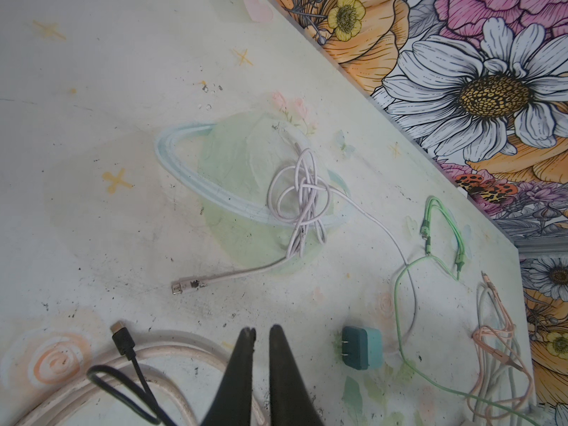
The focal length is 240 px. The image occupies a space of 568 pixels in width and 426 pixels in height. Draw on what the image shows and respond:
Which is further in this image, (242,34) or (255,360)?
(242,34)

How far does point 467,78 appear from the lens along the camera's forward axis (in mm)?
433

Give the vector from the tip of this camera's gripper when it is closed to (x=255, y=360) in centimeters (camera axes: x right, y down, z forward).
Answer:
(-2.0, 9.1, 15.0)

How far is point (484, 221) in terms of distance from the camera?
66.2cm

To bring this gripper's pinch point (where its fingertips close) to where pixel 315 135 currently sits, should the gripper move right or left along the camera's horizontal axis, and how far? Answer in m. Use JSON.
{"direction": "right", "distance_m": 0.055}

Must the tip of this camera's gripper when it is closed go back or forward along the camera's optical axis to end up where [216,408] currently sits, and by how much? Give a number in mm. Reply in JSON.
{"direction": "back", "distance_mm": 36}

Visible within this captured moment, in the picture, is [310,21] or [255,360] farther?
[310,21]

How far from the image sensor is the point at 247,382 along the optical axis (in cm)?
6.8

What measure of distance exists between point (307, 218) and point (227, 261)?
4.26 inches

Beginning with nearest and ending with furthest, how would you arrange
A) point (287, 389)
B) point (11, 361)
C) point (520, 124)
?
point (287, 389) < point (11, 361) < point (520, 124)

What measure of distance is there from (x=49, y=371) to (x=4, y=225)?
102 mm

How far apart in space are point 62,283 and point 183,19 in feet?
0.93

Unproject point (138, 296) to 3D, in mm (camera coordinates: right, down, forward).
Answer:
(-124, 66, 194)

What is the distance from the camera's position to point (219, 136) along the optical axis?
0.27m

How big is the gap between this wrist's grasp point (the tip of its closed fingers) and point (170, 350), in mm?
152

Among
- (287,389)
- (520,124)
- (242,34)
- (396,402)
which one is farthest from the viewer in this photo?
(520,124)

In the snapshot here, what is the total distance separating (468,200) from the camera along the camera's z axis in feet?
2.07

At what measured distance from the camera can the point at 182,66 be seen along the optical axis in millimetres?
254

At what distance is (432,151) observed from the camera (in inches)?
23.16

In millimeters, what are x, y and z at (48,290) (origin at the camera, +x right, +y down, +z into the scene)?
(-173, 53, 162)

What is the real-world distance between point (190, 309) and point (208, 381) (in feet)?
0.20

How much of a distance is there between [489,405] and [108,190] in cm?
69.5

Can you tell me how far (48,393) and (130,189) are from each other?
0.15 m

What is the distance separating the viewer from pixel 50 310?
0.16 m

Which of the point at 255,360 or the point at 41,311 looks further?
the point at 255,360

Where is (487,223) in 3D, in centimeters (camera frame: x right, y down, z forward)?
(52.2, 2.5, 67.1)

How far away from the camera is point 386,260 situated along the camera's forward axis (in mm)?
399
